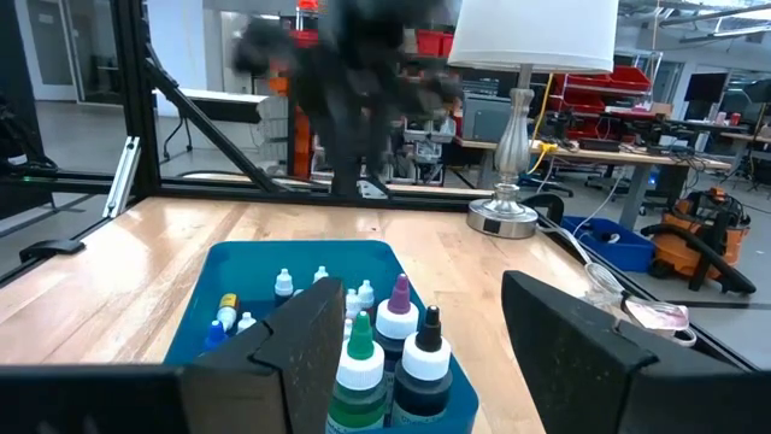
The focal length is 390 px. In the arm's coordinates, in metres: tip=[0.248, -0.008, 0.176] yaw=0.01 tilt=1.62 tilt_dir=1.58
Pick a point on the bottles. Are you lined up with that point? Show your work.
Bottles: at (395, 332)
Where the gripper would land, going straight down: below the picture
Error right in the picture ≈ 0.003 m
Error up in the picture ≈ 0.118 m
Picture right, in the arm's axes = (cos(yaw), sin(yaw)) = (cos(0.01), sin(0.01)) = (1.000, 0.010)
Picture up, in the arm's axes = (-sin(yaw), cos(yaw)) = (-0.010, 1.000)
Move = error right * picture right + error up * picture up = 0.003 * (1.000, 0.010) + 0.118 * (-0.010, 1.000) = (0.002, 0.118) m
Target = tip + move = (0.248, -0.008) + (0.002, 0.118) = (0.250, 0.110) m
Length of the move = sqrt(0.002^2 + 0.118^2) = 0.118 m
Lined up (within 0.02 m)? 0.118 >= 0.02, so no
